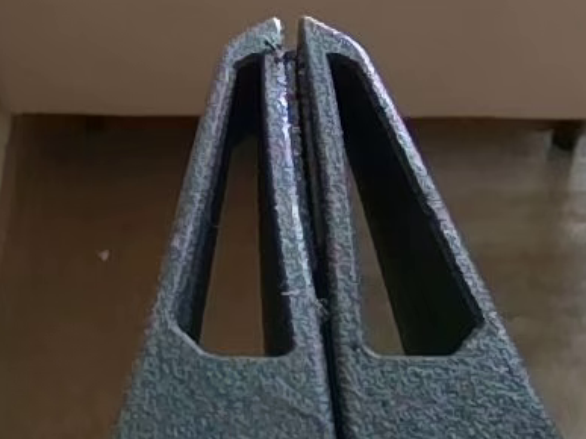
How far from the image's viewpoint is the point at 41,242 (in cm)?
125.4

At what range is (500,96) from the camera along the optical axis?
1191 mm

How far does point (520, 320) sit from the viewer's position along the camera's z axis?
1238mm

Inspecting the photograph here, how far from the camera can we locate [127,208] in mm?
1291

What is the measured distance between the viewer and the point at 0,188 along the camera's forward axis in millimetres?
1218

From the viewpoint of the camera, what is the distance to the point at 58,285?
48.18 inches

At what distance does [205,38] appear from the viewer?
3.536 feet

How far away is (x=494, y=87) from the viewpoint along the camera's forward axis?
1.179m
